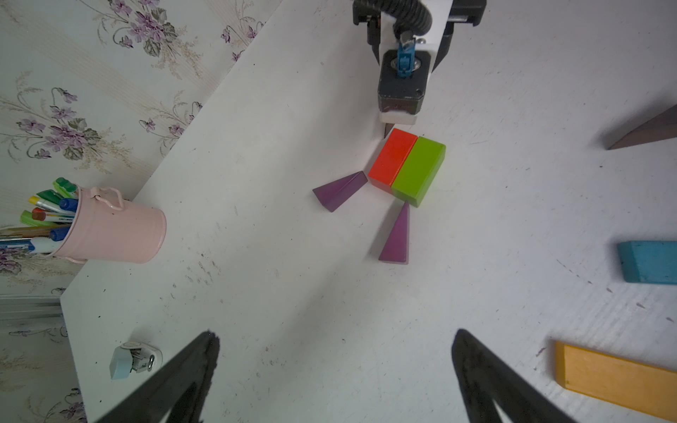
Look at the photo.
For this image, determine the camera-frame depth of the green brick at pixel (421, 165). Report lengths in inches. Roughly 9.5 inches.
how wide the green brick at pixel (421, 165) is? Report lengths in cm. The green brick at pixel (421, 165): about 3.3 centimeters.
